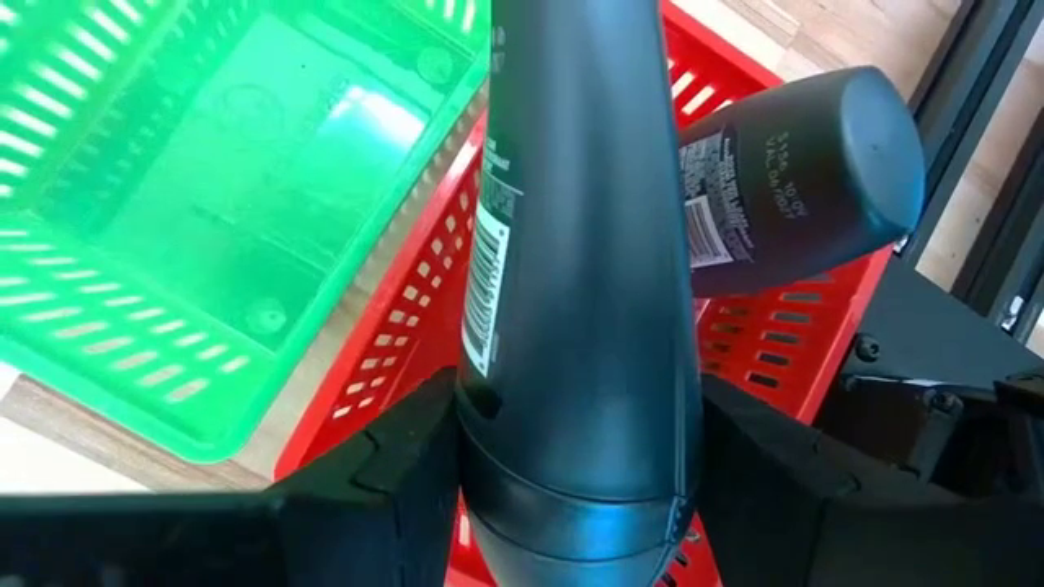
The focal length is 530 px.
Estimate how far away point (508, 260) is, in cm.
6.6
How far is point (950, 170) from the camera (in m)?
0.195
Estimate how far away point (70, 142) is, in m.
0.158
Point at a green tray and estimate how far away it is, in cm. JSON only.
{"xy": [225, 127], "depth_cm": 17.0}
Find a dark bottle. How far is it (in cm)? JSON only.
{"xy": [578, 392], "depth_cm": 6.6}
